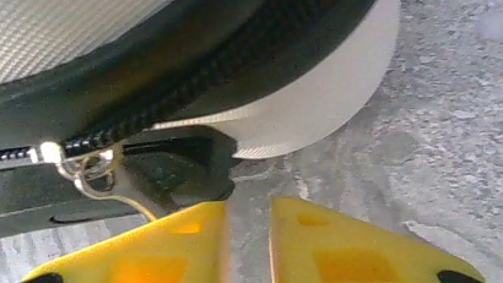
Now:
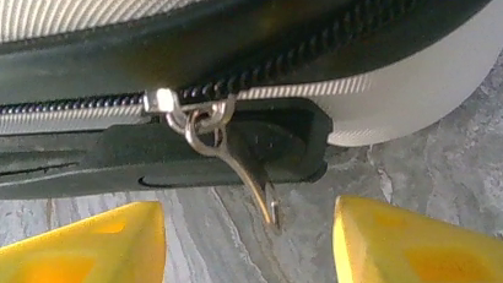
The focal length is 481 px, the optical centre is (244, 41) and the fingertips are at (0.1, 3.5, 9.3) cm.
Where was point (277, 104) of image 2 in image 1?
[177, 134]
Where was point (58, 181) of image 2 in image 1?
out of view
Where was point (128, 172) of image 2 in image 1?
[36, 213]
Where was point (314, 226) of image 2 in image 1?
[240, 234]
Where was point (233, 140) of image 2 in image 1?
[132, 180]
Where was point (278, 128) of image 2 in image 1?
[180, 157]
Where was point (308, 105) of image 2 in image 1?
[207, 132]
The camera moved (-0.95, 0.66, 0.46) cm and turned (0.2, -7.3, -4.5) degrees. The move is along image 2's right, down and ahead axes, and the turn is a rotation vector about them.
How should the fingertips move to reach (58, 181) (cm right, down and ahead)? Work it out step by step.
Match in image 1: out of view, so can't triangulate
Estimated depth ≈ 10.2 cm
Right of the camera = (x − centre x) × depth / focal length = (58 − 244) × 10.2 / 481 = -3.9 cm
Down from the camera = (y − centre y) × depth / focal length = (181 − 41) × 10.2 / 481 = 3.0 cm
Offset = (right, down, depth) − fingertips = (-3.9, 3.0, 10.2) − (0.1, 3.5, 9.3) = (-4.0, -0.5, 0.9) cm
Between the fingers? maybe
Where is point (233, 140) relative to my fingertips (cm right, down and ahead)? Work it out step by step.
Match in image 1: (132, 180)
Lens distortion: small
Without the rotation = (132, 180) rotated by (-0.2, 7.3, 4.5) degrees = (185, 172)
Shift in x = 185 − 233 = -48 px
Pixels from centre = 185 − 244 = -59 px
Depth = (focal length × move right − pixels from centre × move ahead) / shift = (481 × (-0.95) − (-59) × 0.46) / (-48) = (-456.95 − (-27.14)) / (-48) = -429.81 / (-48) = 9.0 cm
Right of the camera = (x − centre x) × depth / focal length = (233 − 244) × 9.0 / 481 = -0.2 cm
Down from the camera = (y − centre y) × depth / focal length = (140 − 41) × 9.0 / 481 = 1.9 cm
Offset = (right, down, depth) − fingertips = (-0.2, 1.9, 9.0) − (0.1, 3.5, 9.3) = (-0.3, -1.6, -0.3) cm
Between the fingers? maybe
